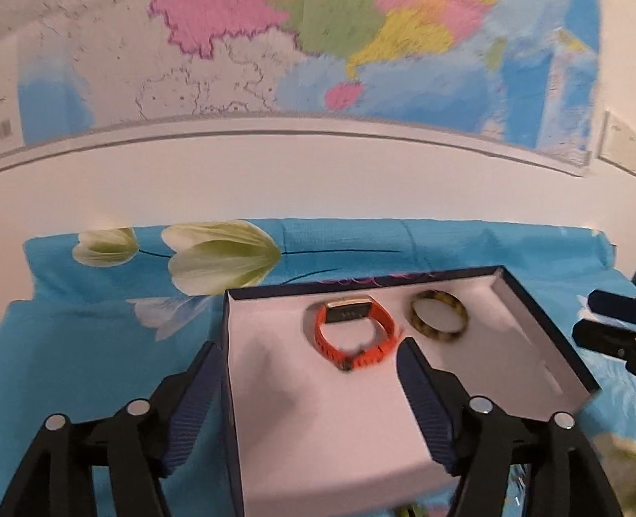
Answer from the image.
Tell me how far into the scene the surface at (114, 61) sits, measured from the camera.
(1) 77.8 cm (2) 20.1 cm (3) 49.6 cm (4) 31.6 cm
2

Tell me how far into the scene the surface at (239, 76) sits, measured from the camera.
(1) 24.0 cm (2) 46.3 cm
1

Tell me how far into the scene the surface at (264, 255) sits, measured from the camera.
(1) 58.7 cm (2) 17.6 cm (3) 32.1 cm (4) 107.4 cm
3

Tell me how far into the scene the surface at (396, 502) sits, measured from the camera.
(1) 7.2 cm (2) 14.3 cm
2

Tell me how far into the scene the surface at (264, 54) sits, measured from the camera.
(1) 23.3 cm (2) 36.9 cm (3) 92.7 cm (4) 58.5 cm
1

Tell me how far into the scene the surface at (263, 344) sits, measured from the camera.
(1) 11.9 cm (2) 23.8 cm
2

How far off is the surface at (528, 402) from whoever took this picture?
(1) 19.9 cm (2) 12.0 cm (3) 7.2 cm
1

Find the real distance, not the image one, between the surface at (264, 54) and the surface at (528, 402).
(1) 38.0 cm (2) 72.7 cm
1

